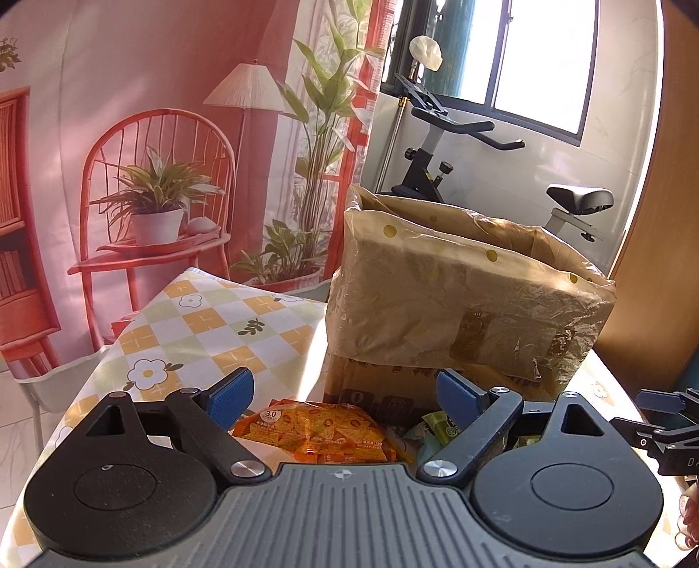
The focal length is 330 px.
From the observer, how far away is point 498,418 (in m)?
0.08

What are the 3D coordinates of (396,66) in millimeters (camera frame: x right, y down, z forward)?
(296, -1260, 1461)

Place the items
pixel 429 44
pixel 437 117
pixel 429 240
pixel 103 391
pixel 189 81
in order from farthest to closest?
pixel 429 44, pixel 437 117, pixel 189 81, pixel 103 391, pixel 429 240

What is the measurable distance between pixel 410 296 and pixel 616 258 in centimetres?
66.3

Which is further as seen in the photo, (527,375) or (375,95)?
(375,95)

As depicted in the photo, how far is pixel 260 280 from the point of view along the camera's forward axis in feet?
3.35

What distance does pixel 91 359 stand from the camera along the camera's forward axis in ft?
2.23

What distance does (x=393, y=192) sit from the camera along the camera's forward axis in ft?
4.33

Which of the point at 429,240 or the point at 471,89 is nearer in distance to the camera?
the point at 429,240

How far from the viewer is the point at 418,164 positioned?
121.0 centimetres

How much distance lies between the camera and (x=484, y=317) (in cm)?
27.5

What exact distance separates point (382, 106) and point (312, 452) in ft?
5.18

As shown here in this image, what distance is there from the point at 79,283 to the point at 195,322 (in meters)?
0.44

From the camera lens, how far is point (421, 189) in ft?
4.06

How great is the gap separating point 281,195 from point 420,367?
0.77 metres

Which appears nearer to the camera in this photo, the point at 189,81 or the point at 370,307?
the point at 370,307

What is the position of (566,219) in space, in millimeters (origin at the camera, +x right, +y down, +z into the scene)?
(717, -242, 848)

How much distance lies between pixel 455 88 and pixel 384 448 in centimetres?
174.9

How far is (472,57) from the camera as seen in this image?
1261 millimetres

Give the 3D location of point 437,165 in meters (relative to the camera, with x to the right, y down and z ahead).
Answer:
(0.451, -0.625, 1.437)

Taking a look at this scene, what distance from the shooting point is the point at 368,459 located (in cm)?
24.0

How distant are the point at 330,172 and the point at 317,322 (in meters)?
0.67

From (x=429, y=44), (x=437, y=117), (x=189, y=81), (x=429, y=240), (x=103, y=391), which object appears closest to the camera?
(x=429, y=240)
